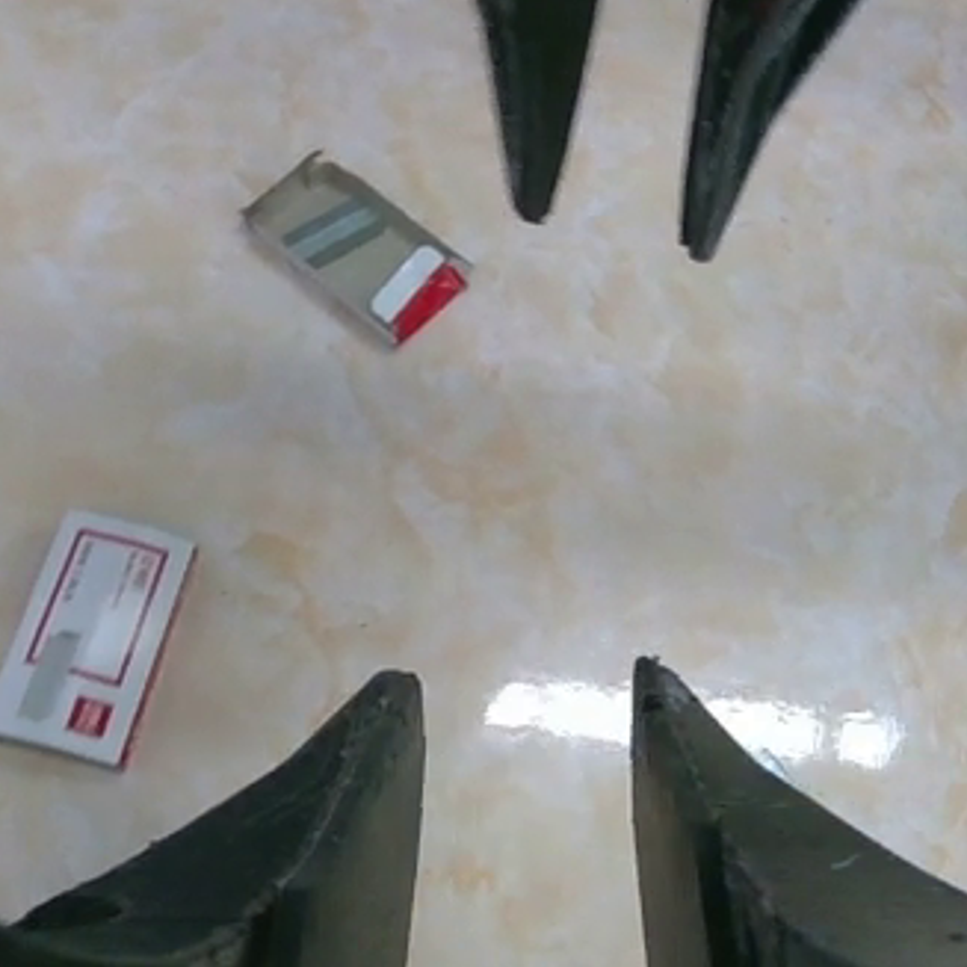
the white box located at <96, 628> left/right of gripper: left
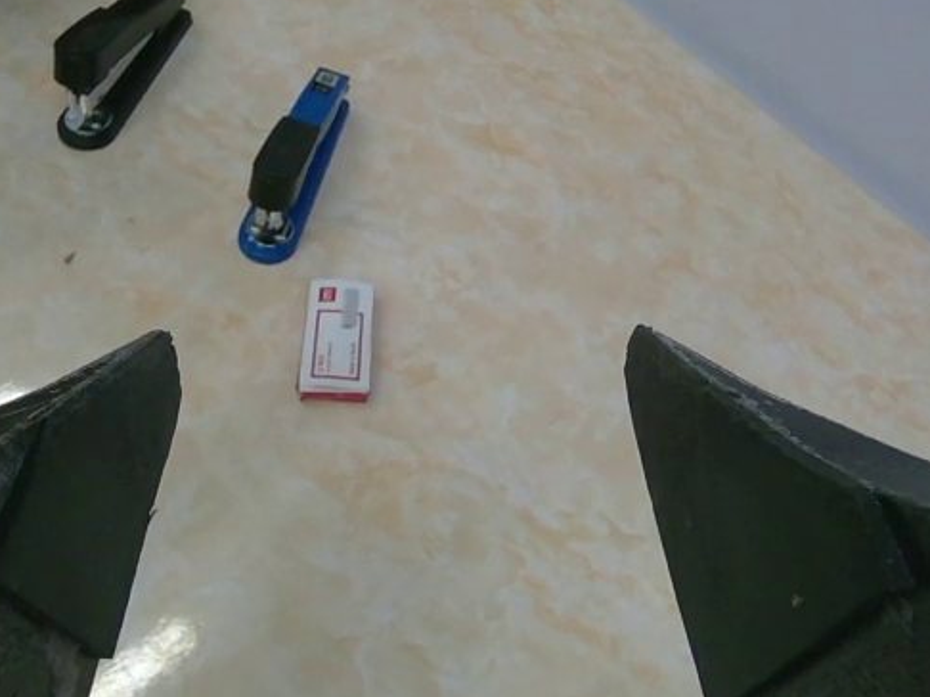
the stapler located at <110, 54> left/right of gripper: left
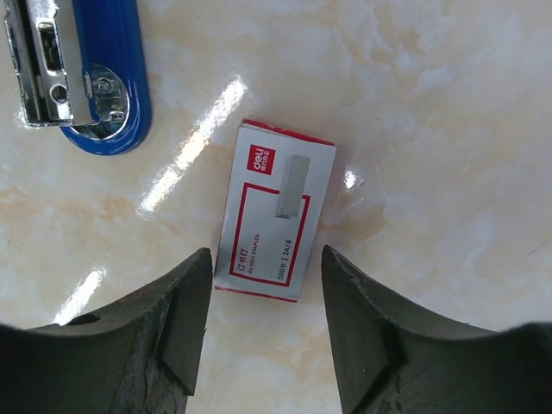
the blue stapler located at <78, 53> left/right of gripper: left
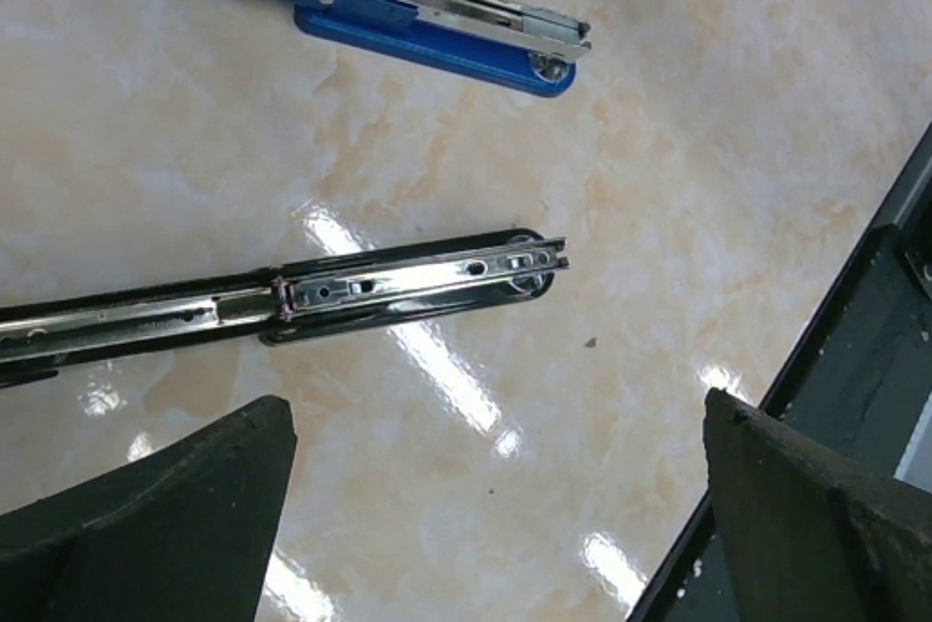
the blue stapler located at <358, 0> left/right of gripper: left
